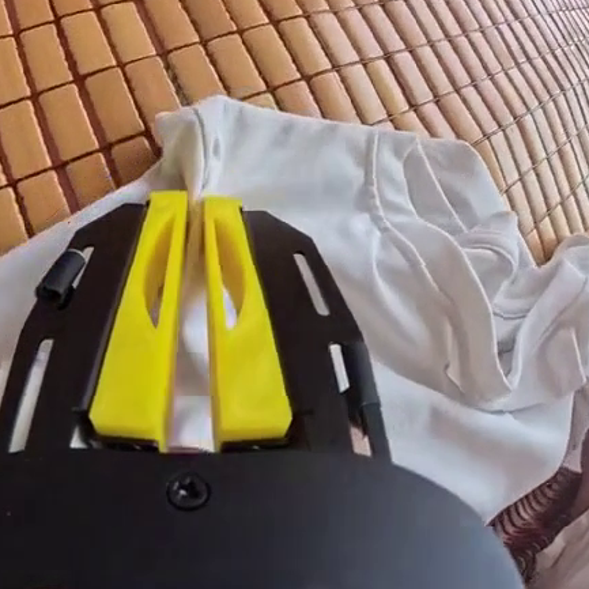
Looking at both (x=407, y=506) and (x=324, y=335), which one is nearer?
(x=407, y=506)

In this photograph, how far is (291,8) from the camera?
0.609ft

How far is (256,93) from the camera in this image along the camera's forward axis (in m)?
0.181

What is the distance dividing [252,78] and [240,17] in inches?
1.59

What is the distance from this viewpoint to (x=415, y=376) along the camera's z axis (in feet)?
0.751

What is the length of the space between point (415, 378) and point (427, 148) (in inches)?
5.47

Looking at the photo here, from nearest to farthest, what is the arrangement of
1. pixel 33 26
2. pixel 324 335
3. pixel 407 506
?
pixel 407 506 → pixel 324 335 → pixel 33 26

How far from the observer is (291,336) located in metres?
0.083

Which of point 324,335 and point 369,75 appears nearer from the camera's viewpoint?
point 324,335

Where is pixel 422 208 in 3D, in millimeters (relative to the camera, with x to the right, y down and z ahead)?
(79, -48, 226)

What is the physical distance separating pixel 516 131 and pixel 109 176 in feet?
0.954

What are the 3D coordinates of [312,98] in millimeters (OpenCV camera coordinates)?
(13, -106, 194)

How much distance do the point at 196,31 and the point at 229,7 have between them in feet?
0.090

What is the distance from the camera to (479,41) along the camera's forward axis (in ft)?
0.811

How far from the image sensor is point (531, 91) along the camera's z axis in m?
0.270

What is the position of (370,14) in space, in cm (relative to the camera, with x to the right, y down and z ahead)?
(6.1, -17.8, 20.8)

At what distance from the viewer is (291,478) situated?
58mm

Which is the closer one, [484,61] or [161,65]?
[161,65]

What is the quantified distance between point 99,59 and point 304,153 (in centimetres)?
11.7

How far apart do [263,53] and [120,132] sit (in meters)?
0.092

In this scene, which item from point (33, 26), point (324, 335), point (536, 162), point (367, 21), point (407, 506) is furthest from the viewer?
point (536, 162)

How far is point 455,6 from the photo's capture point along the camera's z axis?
0.782 feet

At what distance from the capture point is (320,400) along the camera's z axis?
0.074 meters
